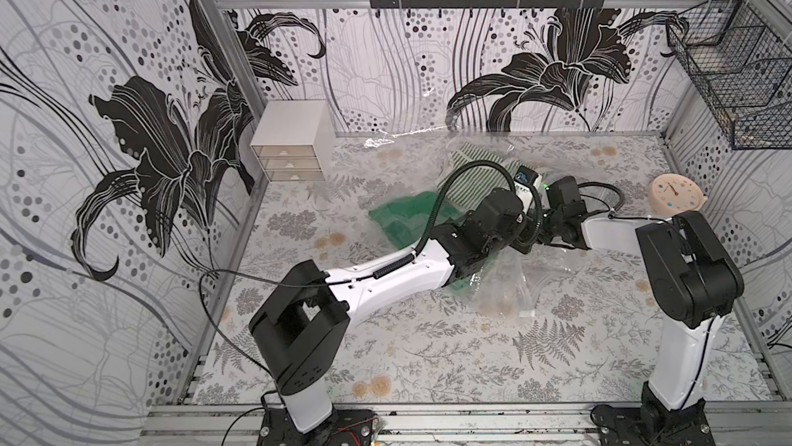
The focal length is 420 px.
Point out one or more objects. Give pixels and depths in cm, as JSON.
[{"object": "white three-drawer organizer", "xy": [292, 140], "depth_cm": 102.5}]
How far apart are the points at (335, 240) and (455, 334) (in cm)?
36.7
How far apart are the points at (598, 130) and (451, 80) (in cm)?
48.6
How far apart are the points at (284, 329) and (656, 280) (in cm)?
47.2
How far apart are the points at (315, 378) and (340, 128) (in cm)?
86.9
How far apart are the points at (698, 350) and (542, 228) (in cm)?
37.6
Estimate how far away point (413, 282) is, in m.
0.546
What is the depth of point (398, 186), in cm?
112.1
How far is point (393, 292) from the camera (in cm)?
52.5
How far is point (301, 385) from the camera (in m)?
0.479
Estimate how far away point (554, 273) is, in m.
0.938
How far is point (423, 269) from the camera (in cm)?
55.2
